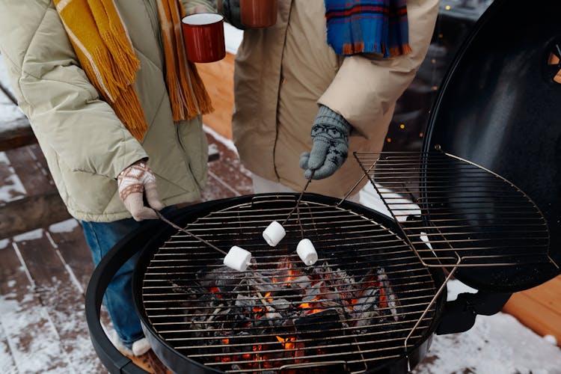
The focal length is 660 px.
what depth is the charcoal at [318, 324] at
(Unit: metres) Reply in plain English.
It's 1.08 m away.
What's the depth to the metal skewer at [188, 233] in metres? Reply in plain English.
Roughly 1.13 m from the viewpoint.
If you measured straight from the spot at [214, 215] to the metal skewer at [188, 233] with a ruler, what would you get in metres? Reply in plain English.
Somewhere around 0.16 m.
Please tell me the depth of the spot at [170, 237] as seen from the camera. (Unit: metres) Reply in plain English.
Roughly 1.23 m from the viewpoint.
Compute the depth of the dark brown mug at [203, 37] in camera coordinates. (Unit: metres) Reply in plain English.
Approximately 1.25 m.
